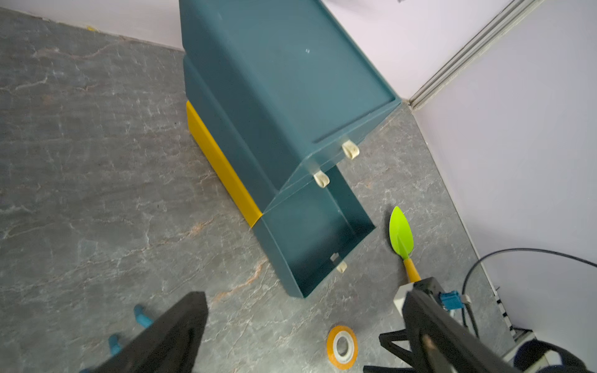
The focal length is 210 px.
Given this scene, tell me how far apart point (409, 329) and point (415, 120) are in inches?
33.79

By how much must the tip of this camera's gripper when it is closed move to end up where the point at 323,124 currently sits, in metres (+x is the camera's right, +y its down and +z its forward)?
(0.021, -0.102, 0.101)

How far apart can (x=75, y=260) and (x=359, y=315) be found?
16.59 inches

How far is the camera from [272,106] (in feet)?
0.590

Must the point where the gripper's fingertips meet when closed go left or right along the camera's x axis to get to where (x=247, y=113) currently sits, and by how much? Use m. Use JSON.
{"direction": "left", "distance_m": 0.052}

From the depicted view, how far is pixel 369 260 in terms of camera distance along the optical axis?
1.400 ft

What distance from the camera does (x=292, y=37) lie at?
229mm

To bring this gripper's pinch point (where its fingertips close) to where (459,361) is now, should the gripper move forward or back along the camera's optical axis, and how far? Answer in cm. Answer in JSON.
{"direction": "back", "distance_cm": 3.5}

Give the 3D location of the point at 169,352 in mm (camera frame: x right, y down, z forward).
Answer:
(-49, 59, 78)

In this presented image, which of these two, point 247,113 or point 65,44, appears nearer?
point 247,113

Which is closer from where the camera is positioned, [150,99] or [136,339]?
[136,339]

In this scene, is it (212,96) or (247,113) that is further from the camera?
(212,96)

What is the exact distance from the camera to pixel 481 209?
63.1cm

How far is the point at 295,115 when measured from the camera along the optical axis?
18.7 cm

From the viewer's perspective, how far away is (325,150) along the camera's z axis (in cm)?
20.2

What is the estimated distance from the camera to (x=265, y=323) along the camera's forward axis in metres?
0.311

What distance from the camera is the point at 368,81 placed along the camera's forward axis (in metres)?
0.261

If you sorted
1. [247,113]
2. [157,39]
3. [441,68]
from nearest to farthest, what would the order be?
[247,113] < [157,39] < [441,68]

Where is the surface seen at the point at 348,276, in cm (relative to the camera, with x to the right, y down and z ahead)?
(9.0, 16.4, 39.4)

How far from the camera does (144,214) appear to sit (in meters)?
0.304

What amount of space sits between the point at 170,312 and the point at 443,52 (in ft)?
2.833

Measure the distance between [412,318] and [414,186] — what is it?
0.565m

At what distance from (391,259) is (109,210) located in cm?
50.2

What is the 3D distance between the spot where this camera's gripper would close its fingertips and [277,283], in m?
0.267

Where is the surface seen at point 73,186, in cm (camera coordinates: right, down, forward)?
(-31.0, 0.3, 28.5)

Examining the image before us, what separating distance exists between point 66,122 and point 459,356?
0.485 metres

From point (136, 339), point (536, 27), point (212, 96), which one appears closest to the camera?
point (136, 339)
